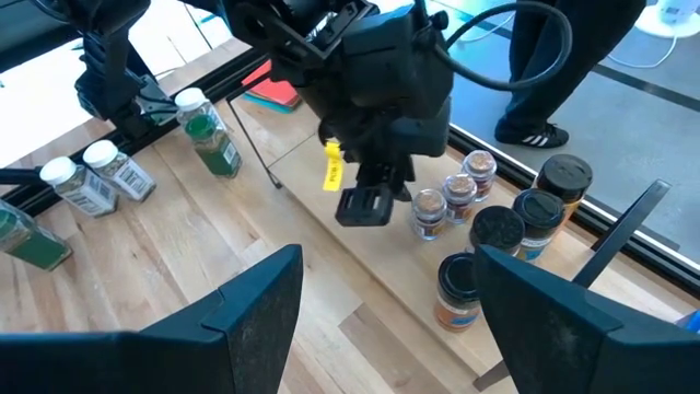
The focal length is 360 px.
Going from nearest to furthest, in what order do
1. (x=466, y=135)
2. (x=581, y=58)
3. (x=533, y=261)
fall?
1. (x=533, y=261)
2. (x=466, y=135)
3. (x=581, y=58)

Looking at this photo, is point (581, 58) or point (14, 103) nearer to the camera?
point (14, 103)

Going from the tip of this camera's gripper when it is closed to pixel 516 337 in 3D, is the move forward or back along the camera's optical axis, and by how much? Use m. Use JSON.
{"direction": "back", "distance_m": 0.027}

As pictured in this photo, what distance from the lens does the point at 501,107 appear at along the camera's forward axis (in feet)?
5.533

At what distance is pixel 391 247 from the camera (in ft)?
1.445

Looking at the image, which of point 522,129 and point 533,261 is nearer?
point 533,261

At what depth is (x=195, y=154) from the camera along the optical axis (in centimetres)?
64.7

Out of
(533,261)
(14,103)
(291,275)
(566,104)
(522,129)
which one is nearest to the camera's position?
(291,275)

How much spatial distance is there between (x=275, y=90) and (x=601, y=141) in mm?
1435

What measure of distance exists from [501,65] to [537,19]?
64.8cm

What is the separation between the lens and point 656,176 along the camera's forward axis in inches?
53.35

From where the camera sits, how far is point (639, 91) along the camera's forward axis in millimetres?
1617

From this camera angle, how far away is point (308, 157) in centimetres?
54.6

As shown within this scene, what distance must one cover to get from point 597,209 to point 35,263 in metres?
0.805

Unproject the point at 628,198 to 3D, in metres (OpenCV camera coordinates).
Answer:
(1.021, 0.000, 1.321)

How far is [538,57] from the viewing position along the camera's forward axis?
116.7 cm

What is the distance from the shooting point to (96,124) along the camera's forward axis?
28.86 inches

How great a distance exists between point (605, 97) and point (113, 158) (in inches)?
75.42

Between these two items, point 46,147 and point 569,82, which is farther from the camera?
point 569,82

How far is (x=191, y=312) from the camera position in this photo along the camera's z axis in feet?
0.211

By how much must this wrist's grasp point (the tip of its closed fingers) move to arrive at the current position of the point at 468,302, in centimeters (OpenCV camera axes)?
(8.2, 6.8, 18.3)

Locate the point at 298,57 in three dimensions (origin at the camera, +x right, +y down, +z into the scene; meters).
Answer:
(-0.043, -0.102, 0.256)

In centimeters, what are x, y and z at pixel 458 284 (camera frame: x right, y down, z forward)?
(8.6, 7.2, 29.8)

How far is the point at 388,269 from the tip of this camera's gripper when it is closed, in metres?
0.324

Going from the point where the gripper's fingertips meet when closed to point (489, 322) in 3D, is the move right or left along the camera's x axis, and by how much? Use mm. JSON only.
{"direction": "right", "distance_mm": 25}

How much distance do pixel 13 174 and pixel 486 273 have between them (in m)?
0.761

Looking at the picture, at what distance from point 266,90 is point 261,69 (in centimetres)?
6.3
